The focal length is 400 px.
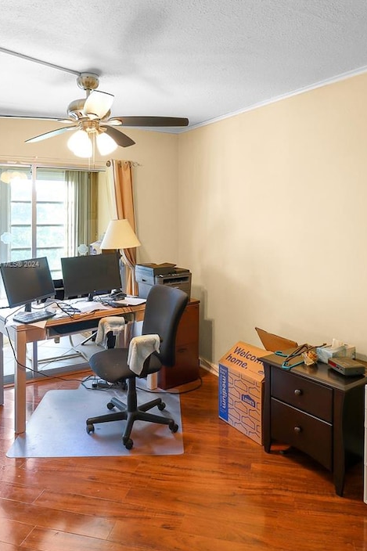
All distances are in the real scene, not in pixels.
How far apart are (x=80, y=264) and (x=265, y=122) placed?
207cm

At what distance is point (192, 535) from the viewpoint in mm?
2051

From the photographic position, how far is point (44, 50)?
2.31 meters

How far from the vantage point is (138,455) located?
9.01ft

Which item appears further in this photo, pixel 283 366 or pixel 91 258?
pixel 91 258

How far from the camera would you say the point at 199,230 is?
4.32 meters

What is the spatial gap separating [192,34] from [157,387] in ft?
9.65

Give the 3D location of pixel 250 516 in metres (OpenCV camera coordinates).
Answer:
(0.36, 1.30, 2.18)

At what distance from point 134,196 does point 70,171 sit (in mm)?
711

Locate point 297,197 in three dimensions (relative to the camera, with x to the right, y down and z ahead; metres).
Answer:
(0.91, -0.62, 3.13)

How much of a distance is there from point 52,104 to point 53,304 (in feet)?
5.75

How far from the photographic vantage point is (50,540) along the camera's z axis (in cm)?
202

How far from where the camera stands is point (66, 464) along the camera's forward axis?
8.67 ft

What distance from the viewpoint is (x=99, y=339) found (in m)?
3.29

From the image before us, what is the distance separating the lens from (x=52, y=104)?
345 centimetres

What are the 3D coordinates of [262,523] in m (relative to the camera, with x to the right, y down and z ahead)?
(0.42, 1.30, 2.13)

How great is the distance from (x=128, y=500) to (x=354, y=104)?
286 centimetres

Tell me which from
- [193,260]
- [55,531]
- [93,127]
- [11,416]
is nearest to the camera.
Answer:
[55,531]

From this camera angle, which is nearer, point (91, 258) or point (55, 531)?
point (55, 531)

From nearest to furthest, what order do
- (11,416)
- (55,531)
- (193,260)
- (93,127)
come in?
1. (55,531)
2. (93,127)
3. (11,416)
4. (193,260)

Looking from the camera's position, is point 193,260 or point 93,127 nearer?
point 93,127

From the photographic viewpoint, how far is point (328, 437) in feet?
7.76

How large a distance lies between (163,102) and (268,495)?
301 cm
